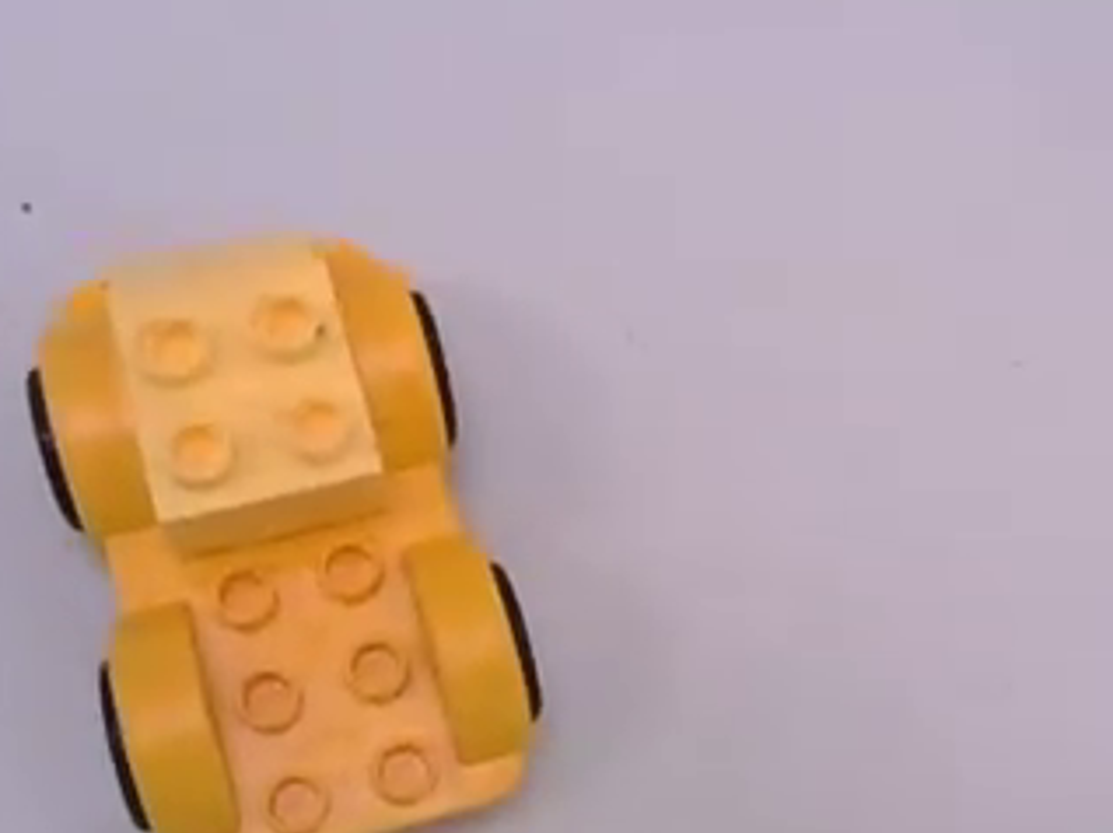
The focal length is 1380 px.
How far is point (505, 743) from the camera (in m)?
0.204
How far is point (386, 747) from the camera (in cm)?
20.0
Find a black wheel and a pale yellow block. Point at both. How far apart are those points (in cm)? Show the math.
Black wheel: at (36, 397), depth ~ 19.8 cm
Pale yellow block: at (253, 418), depth ~ 19.1 cm
Gap in the image plane ~ 3.4 cm
Depth gap = 19.8 - 19.1 = 0.7 cm
Straight-line distance = sqrt(gap in the image plane**2 + depth gap**2) = sqrt(3.4**2 + 0.7**2) = 3.5 cm
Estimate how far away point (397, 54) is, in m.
0.257
